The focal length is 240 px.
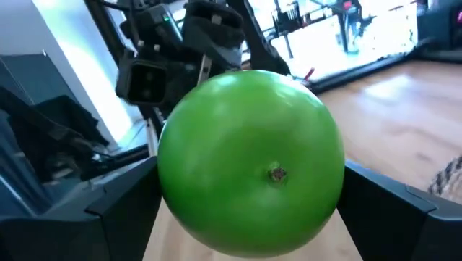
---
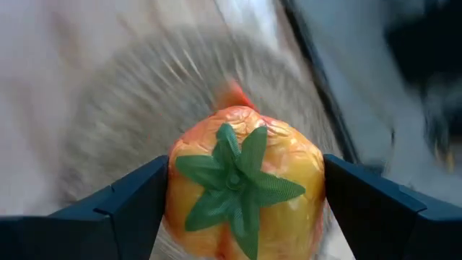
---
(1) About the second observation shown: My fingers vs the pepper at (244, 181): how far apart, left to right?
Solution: Left by 0.2 in
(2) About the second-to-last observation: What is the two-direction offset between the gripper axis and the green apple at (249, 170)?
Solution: Left by 0.2 in / up by 0.7 in
